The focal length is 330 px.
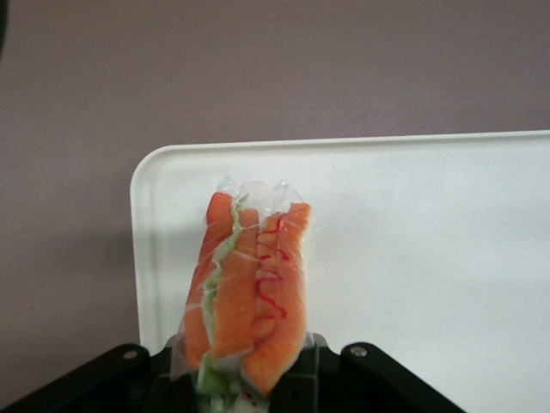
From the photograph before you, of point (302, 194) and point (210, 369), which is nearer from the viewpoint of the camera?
point (210, 369)

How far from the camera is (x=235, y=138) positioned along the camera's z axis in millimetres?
253

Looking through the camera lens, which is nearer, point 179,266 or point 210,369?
point 210,369

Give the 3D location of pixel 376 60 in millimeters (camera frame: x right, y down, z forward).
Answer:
(74, -112, 247)

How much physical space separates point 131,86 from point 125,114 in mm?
21

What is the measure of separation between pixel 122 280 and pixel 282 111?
18.1 centimetres

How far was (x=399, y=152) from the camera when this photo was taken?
24.9cm

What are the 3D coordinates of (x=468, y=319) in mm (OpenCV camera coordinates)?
(148, 84, 255)

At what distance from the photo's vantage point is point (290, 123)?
0.251m

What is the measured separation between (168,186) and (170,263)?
0.059 metres

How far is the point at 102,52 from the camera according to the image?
251 mm

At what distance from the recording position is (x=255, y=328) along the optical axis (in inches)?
4.19

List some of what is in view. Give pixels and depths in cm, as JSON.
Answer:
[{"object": "sandwich", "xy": [247, 293], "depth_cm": 11.9}]

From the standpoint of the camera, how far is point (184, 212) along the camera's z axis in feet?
0.831

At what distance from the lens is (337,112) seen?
25.0 cm

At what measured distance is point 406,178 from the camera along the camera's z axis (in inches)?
9.85

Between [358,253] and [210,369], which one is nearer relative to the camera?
[210,369]

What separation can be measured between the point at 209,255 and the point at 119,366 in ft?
0.172
